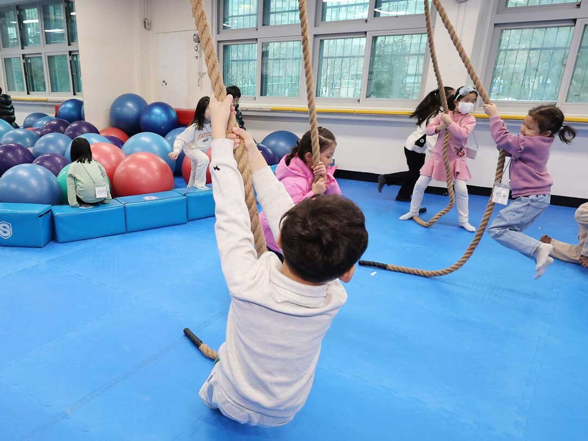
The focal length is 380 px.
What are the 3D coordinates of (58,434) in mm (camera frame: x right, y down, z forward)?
(-840, 765, 1346)

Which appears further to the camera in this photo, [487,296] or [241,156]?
[487,296]

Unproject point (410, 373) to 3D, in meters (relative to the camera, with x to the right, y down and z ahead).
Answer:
(0.54, 0.71, 1.80)

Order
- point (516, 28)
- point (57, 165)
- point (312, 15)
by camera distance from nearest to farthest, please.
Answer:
point (57, 165) < point (516, 28) < point (312, 15)

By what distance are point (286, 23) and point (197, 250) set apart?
4854 mm

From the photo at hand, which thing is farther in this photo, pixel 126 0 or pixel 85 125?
pixel 126 0

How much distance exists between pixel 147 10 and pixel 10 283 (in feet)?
21.4

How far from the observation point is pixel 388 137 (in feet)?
18.8

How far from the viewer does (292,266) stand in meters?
0.96

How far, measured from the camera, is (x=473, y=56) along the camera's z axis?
510 cm

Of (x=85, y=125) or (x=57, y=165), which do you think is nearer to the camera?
(x=57, y=165)

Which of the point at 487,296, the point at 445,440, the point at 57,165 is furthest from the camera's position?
the point at 57,165

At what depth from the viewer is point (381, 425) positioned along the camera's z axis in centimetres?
149

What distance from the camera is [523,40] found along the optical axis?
5.07 m

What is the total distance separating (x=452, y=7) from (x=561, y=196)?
2.80 metres

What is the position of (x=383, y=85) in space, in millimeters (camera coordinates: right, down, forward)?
(1364, -2067, 5910)

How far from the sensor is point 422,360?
190cm

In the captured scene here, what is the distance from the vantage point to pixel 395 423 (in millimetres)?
1501

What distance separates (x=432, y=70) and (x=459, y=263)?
11.8 ft

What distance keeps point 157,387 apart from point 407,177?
422 cm

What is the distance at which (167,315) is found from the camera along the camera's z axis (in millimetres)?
2136

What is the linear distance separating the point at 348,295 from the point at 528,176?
1416 mm

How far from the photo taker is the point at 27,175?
3206mm
